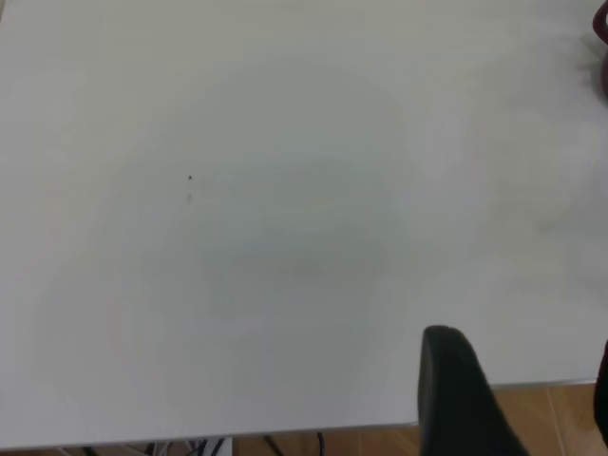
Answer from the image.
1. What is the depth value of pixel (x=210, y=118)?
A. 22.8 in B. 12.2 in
A
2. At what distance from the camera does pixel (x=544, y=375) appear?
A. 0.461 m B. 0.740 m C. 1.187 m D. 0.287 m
A
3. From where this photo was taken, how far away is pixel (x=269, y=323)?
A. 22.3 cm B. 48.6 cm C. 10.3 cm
B
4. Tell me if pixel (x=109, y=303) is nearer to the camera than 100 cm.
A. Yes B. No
A
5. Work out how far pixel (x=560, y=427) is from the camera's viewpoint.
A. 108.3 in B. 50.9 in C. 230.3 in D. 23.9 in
B
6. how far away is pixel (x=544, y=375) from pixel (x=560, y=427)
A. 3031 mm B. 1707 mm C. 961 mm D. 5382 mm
C
